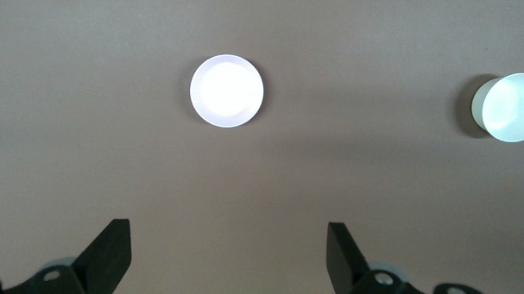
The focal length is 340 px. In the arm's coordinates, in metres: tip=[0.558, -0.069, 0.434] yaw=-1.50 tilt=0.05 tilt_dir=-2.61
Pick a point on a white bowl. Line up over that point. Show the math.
White bowl: at (227, 84)
Going straight down, the gripper lands at: (238, 118)
Offset right in the image ≈ -0.018 m
Offset up in the image ≈ 0.056 m
Image right, in the arm's axes = (cos(yaw), sin(yaw)) = (cos(-1.50), sin(-1.50)) = (0.071, -0.997)
Image up, in the arm's axes = (-sin(yaw), cos(yaw)) = (0.997, 0.071)
Move = offset right · image right + offset up · image up = -0.018 · (0.071, -0.997) + 0.056 · (0.997, 0.071) = (0.055, 0.022) m
New position = tip + move = (0.558, -0.069) + (0.055, 0.022) = (0.613, -0.047) m
Length of the move = √(0.055² + 0.022²) = 0.059 m
Lined up before the move (within 0.02 m)? 0.059 ≥ 0.02, so no
